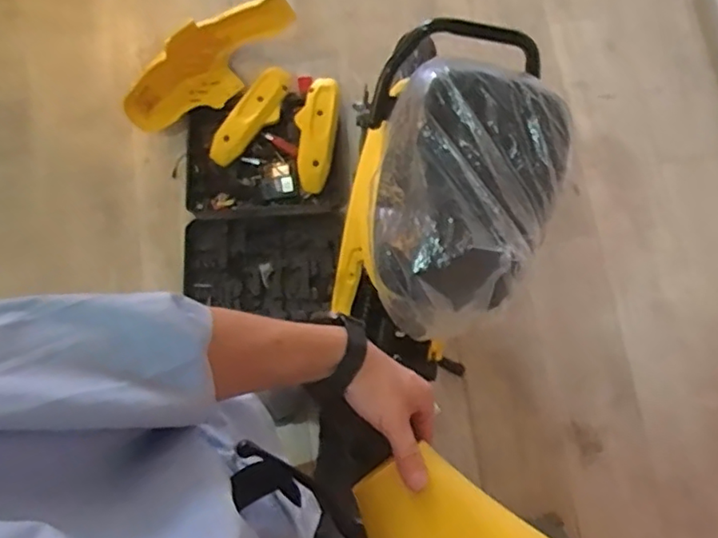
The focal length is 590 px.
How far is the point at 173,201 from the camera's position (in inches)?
59.77

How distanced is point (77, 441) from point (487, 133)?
64.1cm

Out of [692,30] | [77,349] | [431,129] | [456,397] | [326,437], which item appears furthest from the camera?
[692,30]

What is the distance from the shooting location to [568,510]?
137.7cm

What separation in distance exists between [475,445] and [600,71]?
1.018m

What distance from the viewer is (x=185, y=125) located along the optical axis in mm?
1503

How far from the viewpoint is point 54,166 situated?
4.758 feet

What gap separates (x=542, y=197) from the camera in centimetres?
81.8

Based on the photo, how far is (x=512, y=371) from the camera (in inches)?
56.83

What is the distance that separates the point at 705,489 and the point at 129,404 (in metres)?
1.433

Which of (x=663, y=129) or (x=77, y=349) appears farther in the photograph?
(x=663, y=129)

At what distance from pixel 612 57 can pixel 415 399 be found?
4.541 ft

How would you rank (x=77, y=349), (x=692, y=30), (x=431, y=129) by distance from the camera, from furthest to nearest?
(x=692, y=30), (x=431, y=129), (x=77, y=349)

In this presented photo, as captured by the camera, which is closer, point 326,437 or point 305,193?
point 326,437

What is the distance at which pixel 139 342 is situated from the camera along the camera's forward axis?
37.6 cm

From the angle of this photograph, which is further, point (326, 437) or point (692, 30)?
point (692, 30)

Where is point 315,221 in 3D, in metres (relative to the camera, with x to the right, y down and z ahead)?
(-0.110, -0.122, 1.478)

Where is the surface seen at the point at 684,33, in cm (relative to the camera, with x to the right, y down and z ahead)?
(87.1, -63.0, 156.2)

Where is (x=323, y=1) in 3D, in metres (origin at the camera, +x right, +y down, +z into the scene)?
(-0.098, -0.735, 1.580)

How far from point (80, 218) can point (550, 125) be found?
4.083ft

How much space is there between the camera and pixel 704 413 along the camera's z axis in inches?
56.00

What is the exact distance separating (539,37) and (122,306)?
4.881 ft

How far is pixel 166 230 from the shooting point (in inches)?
58.75
